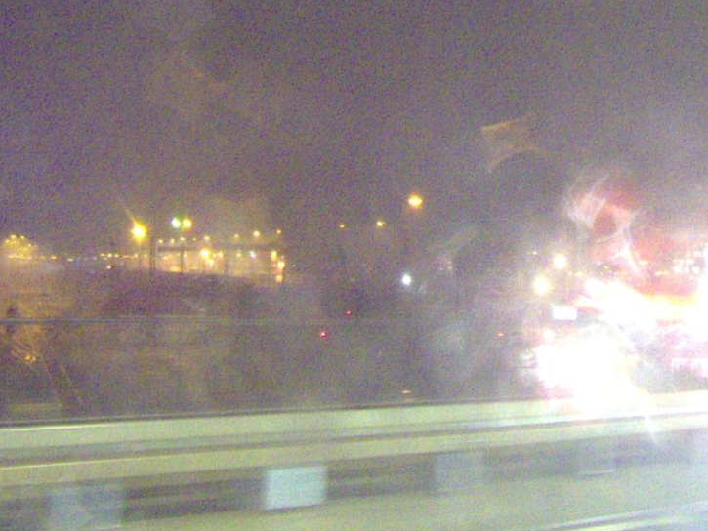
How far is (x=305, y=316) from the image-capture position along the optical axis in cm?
932

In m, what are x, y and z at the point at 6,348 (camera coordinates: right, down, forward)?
(-2.82, 0.66, 7.95)

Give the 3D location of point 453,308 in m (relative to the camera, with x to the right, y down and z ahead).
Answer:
(1.08, 0.45, 10.26)

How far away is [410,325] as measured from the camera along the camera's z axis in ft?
33.0

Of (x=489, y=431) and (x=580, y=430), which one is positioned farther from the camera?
(x=580, y=430)

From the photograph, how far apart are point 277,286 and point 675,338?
57.3m

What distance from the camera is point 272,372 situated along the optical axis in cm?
917

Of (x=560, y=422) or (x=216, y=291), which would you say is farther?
(x=216, y=291)

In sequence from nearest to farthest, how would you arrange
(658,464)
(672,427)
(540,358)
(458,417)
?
(458,417) < (658,464) < (672,427) < (540,358)

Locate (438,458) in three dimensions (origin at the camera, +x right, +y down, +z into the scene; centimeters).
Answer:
(62, 133, 686)

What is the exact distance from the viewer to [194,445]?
564 centimetres

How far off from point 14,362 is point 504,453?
413cm

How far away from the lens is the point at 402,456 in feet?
24.8

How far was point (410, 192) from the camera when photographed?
3908 centimetres

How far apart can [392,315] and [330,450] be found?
3.87m

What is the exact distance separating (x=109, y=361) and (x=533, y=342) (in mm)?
4879

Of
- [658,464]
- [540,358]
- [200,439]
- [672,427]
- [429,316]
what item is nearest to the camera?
[200,439]

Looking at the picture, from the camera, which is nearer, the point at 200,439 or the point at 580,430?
the point at 200,439

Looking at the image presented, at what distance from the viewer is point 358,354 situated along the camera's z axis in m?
9.71

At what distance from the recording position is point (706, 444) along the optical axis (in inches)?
335

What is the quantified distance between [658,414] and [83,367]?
4.81 meters

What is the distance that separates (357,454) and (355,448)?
656 millimetres

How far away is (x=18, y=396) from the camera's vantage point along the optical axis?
923 centimetres
